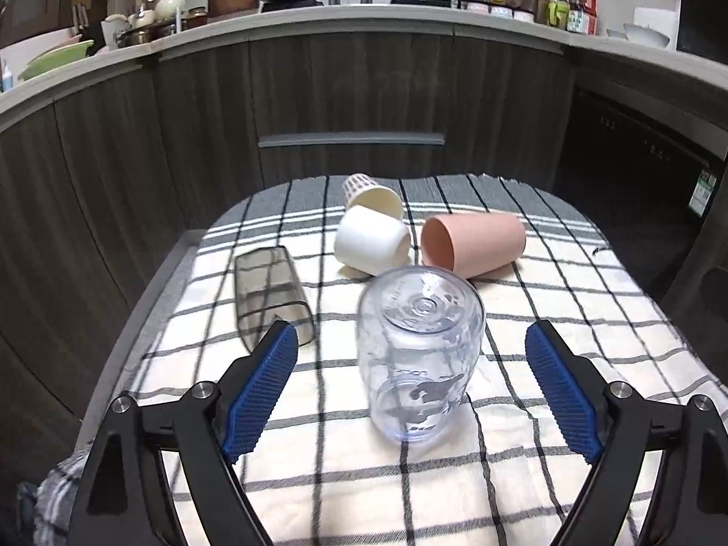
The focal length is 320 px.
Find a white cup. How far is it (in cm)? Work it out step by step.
Pixel: (372, 242)
Endpoints: (363, 271), (384, 214)
Span in the image = sqrt((384 - 363)^2 + (271 - 214)^2) = 61 px
Physical span ≈ 6.2 cm
Depth = focal length * physical span / span in the image = 320 * 6.2 / 61 = 32.5 cm
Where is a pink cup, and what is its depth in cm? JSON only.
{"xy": [469, 244], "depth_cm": 31.1}
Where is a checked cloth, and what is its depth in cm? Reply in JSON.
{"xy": [334, 494], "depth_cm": 16.0}
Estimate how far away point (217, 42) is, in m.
0.690
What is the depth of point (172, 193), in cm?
92.7
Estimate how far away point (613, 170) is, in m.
0.710
